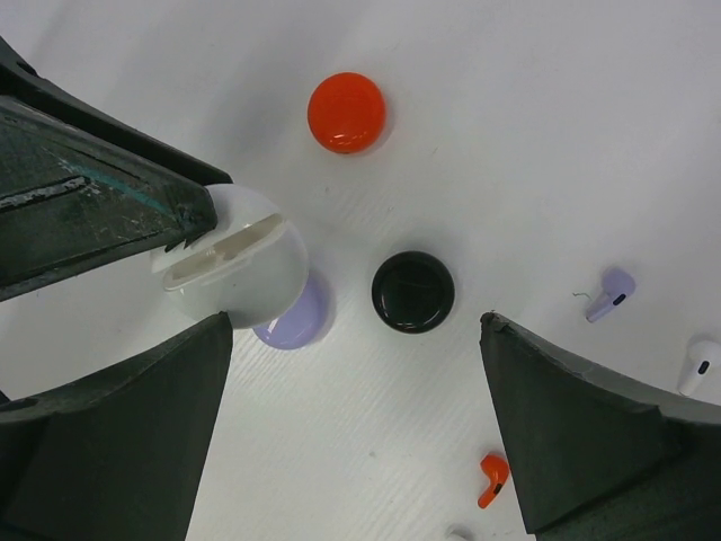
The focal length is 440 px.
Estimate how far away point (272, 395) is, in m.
0.29
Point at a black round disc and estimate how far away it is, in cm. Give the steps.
Position in the image: (414, 292)
Endpoints: (372, 292), (454, 292)
Span in the image = 454 - 372 = 82 px
Physical span ~ 4.8 cm
Distance from the camera = focal length * physical span / span in the image = 440 * 4.8 / 82 = 25.8 cm
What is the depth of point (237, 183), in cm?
29.6
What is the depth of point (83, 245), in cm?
12.3
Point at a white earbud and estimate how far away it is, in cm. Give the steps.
Position in the image: (704, 354)
Endpoints: (694, 391), (709, 340)
Span in the image = sqrt((709 - 694)**2 + (391 - 340)**2) = 53 px
Physical span ~ 2.9 cm
Distance from the camera = focal length * physical span / span in the image = 440 * 2.9 / 53 = 24.1 cm
